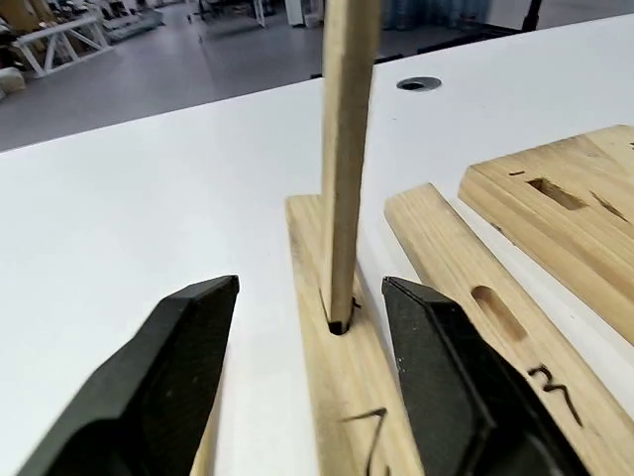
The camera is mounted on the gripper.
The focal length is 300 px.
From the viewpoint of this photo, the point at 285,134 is 35.3 cm away.
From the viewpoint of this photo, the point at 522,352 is 12.6 cm away.
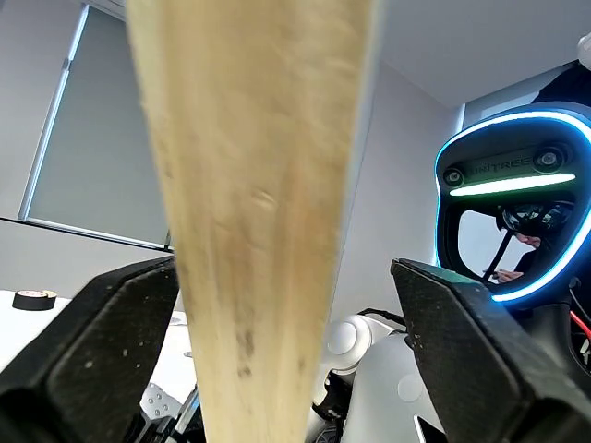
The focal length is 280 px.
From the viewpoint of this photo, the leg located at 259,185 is 6.1 cm away.
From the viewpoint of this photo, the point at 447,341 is 6.8 cm away.
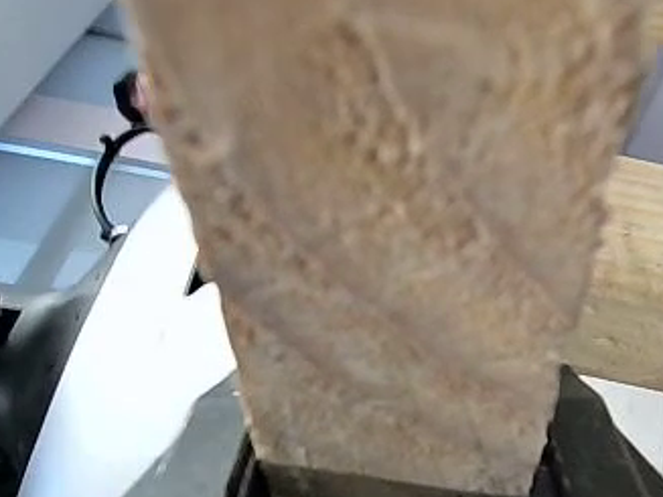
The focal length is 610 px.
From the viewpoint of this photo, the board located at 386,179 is 5.1 cm away.
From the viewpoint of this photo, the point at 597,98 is 4.9 cm away.
